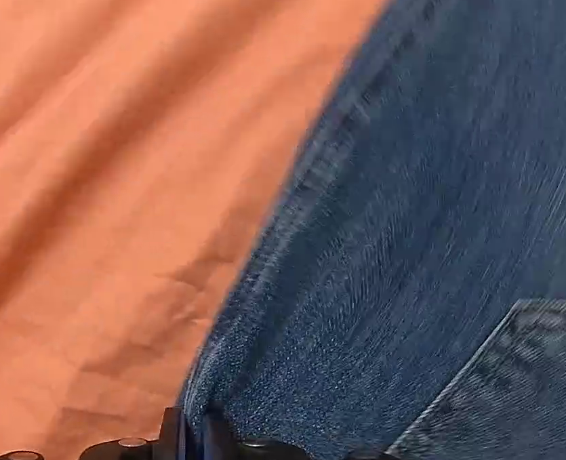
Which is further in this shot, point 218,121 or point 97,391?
point 218,121

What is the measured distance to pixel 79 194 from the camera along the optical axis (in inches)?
8.93

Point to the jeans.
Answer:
(501, 153)

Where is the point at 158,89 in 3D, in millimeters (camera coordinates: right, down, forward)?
(-59, -70, 235)

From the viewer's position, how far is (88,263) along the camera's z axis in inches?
8.26

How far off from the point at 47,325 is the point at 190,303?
71 mm

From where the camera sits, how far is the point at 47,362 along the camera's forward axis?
0.197 m

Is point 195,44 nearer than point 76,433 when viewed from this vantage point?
No

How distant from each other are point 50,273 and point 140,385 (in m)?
0.074

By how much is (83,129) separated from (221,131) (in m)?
0.075

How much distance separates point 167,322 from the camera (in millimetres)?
191

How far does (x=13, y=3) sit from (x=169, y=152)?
0.247m

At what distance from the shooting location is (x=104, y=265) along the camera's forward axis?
20.6 centimetres

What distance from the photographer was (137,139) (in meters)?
0.227

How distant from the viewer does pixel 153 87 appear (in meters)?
0.236

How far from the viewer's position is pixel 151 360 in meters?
0.187

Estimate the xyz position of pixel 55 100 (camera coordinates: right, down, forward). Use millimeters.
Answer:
(-121, -75, 251)
